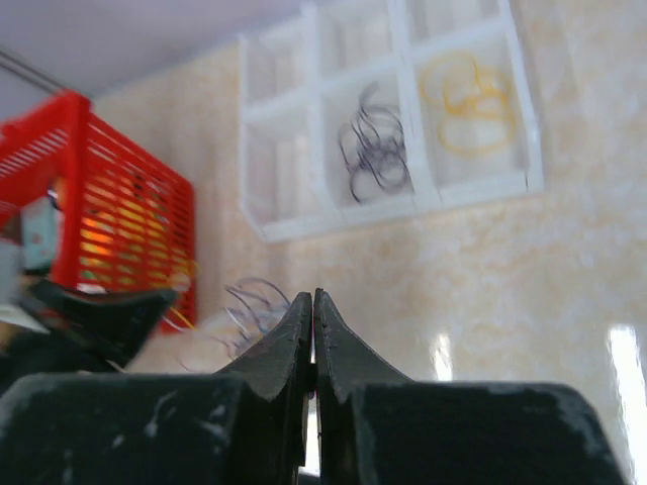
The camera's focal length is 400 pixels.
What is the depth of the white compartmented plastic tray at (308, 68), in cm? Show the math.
Actual span ≈ 36.2 cm
Edge pixels: (240, 132), (525, 77)
Apparent span = √((525 - 240)² + (132 - 77)²) = 290 px
Distance = focal length × actual span / apparent span = 400 × 36.2 / 290 = 49.9 cm
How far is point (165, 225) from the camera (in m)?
0.592
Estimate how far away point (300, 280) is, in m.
0.556
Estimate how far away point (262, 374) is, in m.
0.075
